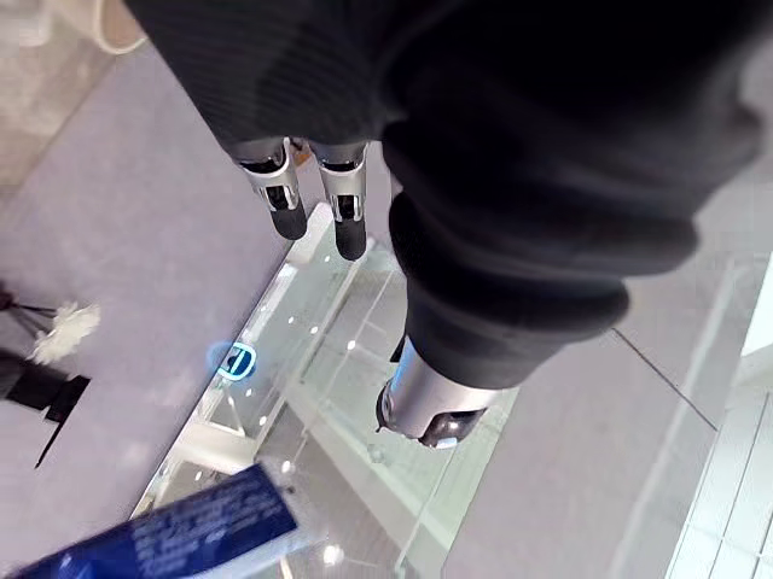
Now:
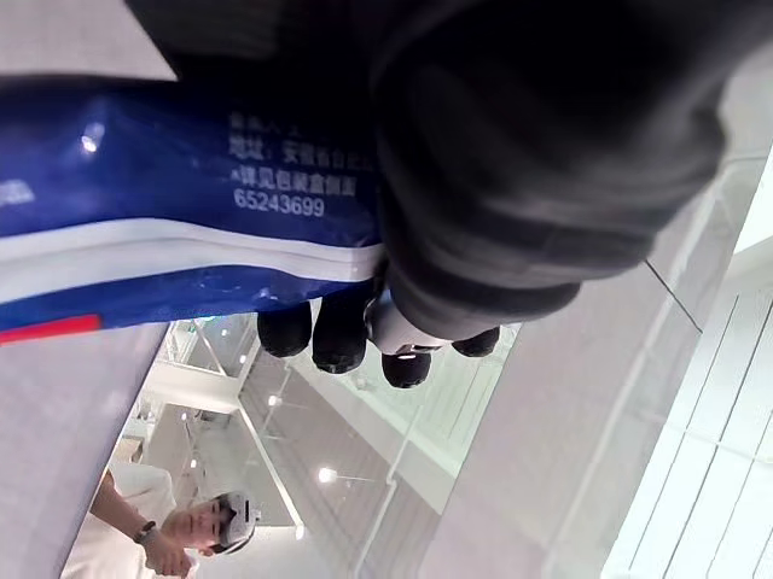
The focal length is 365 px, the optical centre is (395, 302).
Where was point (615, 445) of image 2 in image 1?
[632, 550]
